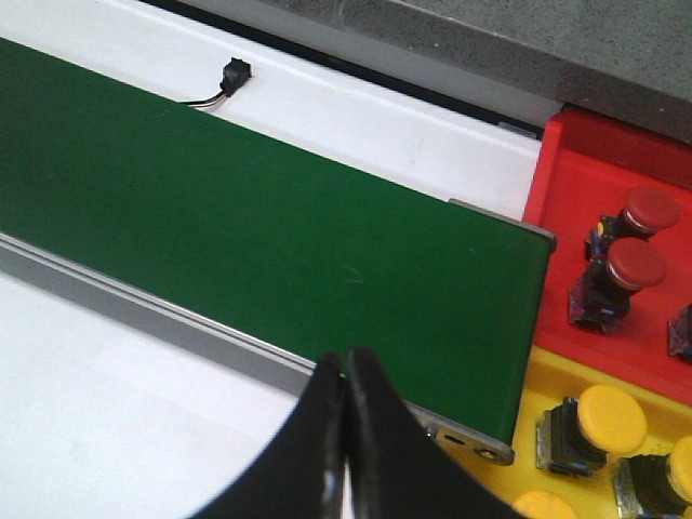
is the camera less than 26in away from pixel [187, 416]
Yep.
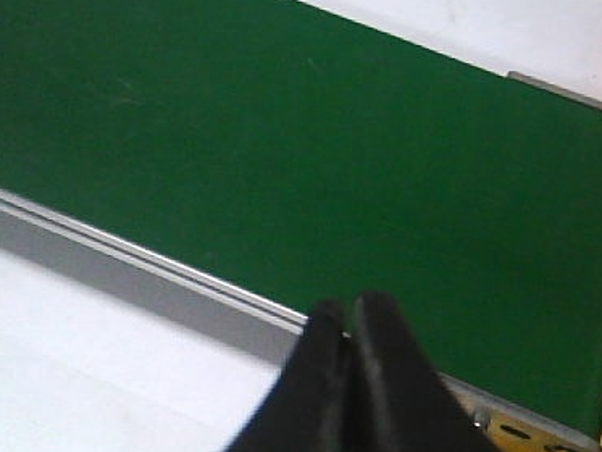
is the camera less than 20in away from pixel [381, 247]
Yep.
